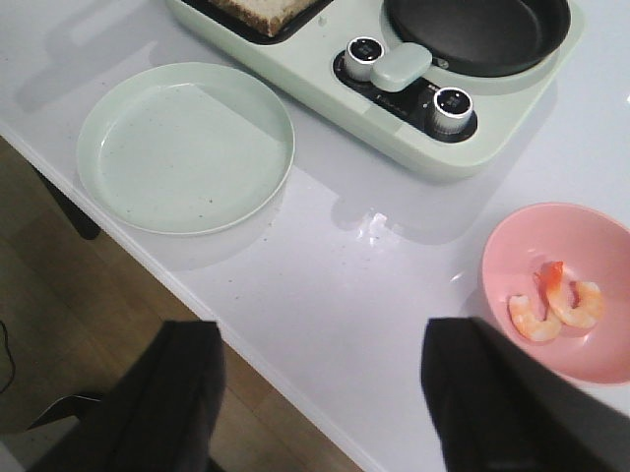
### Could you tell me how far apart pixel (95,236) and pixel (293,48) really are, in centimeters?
99.7 centimeters

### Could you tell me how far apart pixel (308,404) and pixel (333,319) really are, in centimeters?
6.5 centimeters

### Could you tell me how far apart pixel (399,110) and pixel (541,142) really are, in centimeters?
16.4 centimeters

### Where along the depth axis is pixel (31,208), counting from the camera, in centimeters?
About 128.7 centimeters.

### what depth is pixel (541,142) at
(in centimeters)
The depth is 46.7 centimeters.

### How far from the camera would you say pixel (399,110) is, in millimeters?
Close to 398 millimeters.

